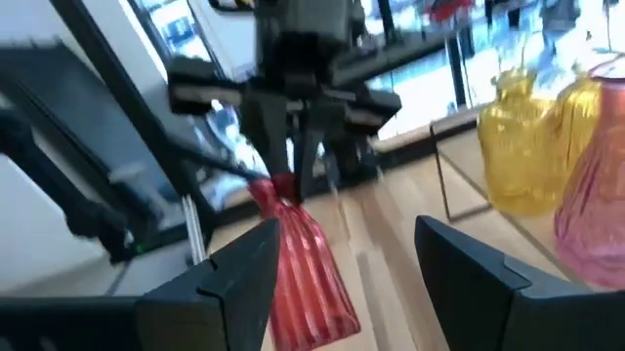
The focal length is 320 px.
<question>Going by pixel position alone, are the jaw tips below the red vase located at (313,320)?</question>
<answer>no</answer>
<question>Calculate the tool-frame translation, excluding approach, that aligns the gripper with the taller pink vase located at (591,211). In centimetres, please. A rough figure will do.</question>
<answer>right 17, down 4</answer>
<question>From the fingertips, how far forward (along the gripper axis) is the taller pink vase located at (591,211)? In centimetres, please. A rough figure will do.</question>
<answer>9</answer>
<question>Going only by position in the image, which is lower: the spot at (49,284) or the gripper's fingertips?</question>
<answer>the spot at (49,284)</answer>
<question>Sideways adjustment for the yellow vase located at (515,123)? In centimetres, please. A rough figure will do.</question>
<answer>right 15</answer>
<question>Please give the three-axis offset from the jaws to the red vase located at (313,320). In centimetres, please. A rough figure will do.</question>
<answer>left 1, down 8, forward 4</answer>
